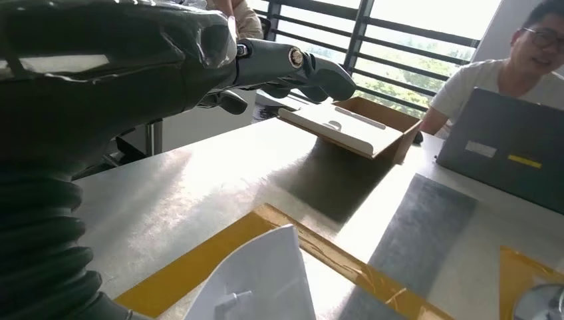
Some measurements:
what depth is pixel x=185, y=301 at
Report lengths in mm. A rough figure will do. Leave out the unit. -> 286
